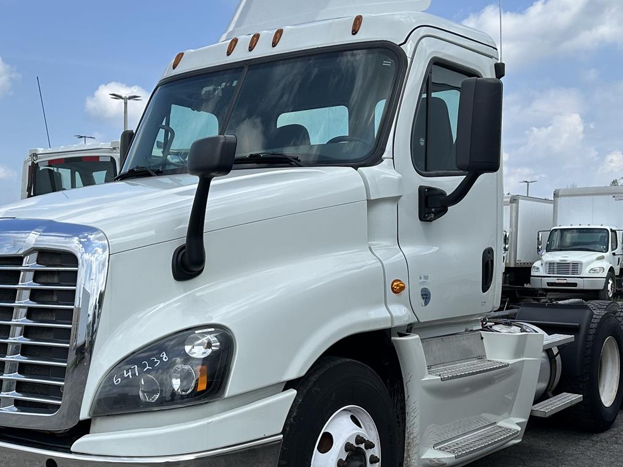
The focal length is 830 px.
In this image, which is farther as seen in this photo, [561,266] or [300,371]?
[561,266]

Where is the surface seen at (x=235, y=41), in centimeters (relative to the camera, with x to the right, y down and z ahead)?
(-46, -114, 508)

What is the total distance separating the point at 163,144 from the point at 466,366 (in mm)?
2217

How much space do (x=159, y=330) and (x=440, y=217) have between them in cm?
204

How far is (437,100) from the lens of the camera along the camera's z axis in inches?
187

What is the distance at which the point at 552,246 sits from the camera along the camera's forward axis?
26340 mm

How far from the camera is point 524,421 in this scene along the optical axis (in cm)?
534

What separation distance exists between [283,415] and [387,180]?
1427 millimetres

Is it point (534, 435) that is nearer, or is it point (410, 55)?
point (410, 55)

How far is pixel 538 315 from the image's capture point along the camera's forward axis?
24.1 feet

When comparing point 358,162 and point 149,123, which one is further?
point 149,123

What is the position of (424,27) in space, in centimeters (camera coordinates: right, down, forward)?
(63, -114, 473)

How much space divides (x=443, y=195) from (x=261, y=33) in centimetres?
146

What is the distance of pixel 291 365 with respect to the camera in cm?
348

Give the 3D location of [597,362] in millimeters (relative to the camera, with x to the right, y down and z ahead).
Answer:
(2367, 1067, 6864)

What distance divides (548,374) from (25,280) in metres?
4.47

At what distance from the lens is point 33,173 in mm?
14271

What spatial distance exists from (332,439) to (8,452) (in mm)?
1408

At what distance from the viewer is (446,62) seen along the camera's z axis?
4870 millimetres

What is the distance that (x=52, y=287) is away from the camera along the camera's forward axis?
10.6 feet

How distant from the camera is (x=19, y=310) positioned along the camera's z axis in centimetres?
331

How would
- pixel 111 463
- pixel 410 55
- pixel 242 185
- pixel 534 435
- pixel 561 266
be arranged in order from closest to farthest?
pixel 111 463, pixel 242 185, pixel 410 55, pixel 534 435, pixel 561 266

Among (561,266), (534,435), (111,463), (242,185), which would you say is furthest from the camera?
(561,266)
